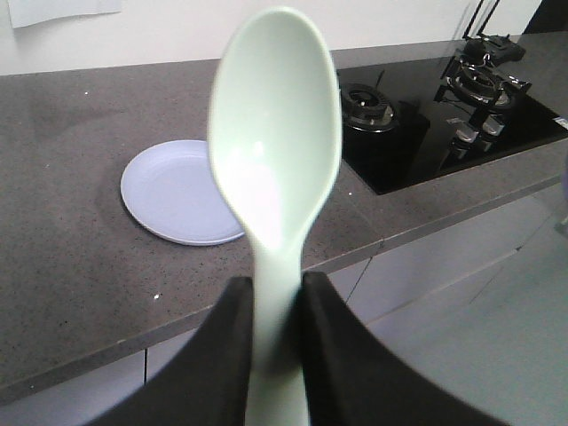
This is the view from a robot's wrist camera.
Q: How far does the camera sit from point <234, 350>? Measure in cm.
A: 8.1 cm
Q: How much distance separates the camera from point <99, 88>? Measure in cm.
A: 83.7 cm
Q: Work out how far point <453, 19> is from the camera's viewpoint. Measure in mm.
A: 1370 mm
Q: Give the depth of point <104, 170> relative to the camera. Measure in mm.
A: 684 mm
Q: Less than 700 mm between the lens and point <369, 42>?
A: no
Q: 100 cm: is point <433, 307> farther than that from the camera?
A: yes
